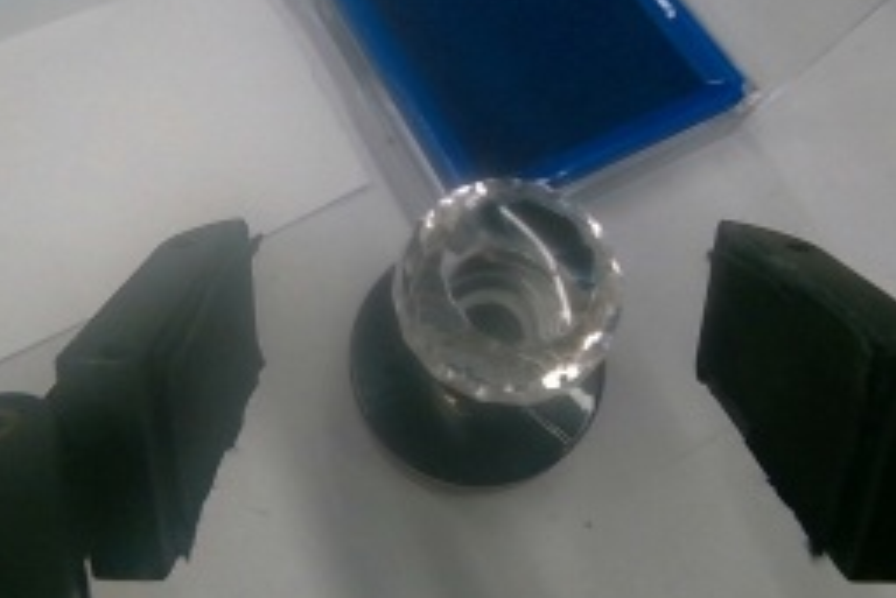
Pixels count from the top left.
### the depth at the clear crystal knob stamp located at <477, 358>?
11.0 centimeters

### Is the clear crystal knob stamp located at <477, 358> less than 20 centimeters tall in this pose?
yes

